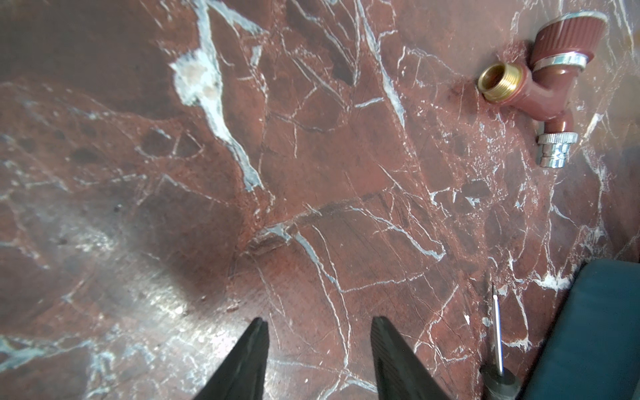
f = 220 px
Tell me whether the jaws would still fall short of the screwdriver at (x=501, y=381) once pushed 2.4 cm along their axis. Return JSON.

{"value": true}

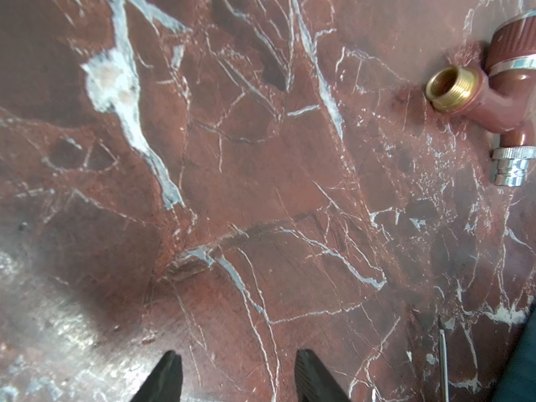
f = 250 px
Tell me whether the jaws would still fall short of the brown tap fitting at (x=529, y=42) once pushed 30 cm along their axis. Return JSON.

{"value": false}

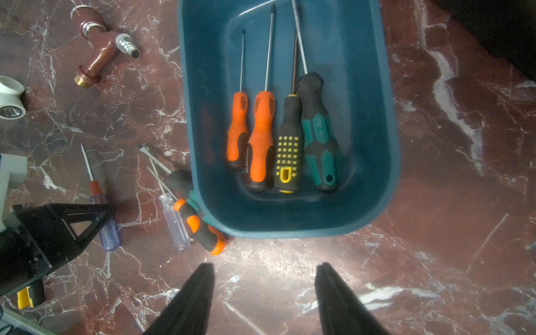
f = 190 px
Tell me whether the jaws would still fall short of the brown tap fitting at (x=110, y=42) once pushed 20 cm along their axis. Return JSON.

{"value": true}

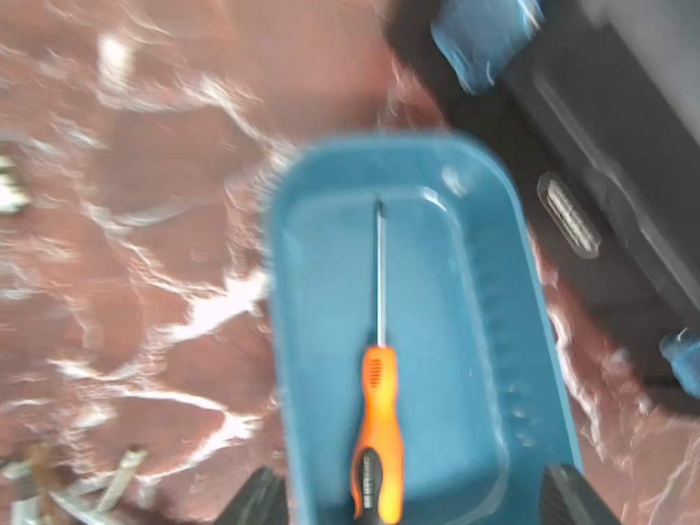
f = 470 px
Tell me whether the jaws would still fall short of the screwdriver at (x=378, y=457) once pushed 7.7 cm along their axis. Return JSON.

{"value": true}

